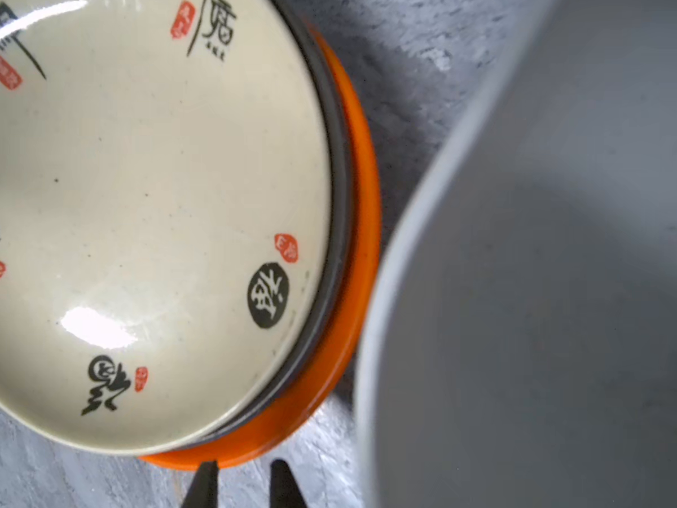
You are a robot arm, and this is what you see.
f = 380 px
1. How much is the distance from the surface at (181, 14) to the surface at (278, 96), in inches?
1.5 in
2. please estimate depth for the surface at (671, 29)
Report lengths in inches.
4.3 in
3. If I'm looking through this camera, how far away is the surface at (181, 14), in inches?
4.1 in
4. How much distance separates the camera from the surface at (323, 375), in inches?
4.0 in
